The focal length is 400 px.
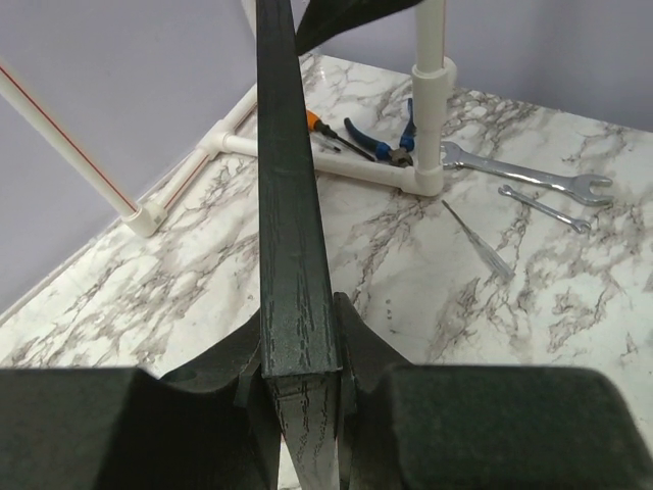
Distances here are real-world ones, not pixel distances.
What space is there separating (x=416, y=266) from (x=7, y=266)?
55.8cm

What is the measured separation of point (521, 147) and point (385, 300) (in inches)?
11.20

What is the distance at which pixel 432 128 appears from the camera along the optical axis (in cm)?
42.0

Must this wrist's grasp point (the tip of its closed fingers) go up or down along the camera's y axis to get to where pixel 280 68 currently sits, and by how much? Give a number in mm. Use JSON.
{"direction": "up", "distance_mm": 84}

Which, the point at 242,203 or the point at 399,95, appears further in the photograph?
the point at 399,95

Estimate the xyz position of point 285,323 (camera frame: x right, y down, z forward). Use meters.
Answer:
(-0.010, 0.016, 0.088)

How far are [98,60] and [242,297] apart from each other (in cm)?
37.5

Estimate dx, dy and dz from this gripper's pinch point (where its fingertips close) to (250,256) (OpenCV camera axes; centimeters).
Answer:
(-9.7, -1.0, 37.4)

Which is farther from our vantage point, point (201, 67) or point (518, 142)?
point (201, 67)

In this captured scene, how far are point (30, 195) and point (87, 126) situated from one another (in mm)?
121

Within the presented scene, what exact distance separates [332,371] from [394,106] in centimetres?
61.6

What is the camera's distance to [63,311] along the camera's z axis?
1.774 ft

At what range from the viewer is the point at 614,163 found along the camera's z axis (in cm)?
48.0

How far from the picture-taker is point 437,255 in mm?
463

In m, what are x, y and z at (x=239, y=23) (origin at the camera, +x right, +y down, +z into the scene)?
(-0.153, -0.380, 0.667)

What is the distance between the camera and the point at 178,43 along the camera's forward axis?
603 mm

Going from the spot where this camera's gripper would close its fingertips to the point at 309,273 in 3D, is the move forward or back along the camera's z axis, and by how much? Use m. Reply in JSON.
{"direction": "back", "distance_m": 0.055}

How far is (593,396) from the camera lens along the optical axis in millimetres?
33

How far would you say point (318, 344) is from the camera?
0.085 metres

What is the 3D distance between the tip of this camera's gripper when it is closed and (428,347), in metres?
0.287

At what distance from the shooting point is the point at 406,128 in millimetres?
571

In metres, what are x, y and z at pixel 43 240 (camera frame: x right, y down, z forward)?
(-0.415, -0.014, 0.573)

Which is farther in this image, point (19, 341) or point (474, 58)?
point (474, 58)

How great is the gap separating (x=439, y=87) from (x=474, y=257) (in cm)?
18.8

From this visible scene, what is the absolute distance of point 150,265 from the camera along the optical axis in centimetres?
55.4

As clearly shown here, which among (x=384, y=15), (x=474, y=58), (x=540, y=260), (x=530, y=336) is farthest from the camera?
(x=474, y=58)

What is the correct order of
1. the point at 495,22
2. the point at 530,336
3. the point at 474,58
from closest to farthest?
the point at 530,336 → the point at 495,22 → the point at 474,58
